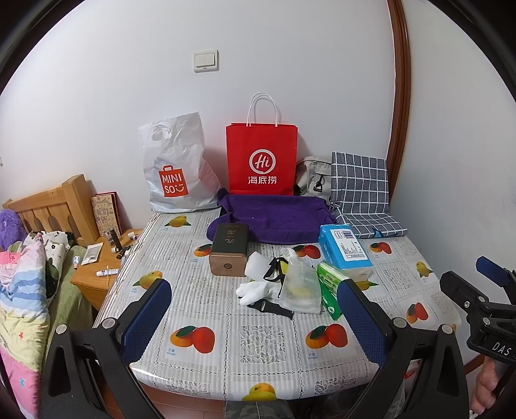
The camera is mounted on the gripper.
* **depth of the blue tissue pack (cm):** 42.1
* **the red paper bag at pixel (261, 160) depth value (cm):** 62.4
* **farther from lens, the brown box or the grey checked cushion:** grey checked cushion
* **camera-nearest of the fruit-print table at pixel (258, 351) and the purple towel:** fruit-print table
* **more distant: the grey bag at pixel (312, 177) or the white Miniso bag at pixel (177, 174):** grey bag
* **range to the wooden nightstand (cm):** 57.2
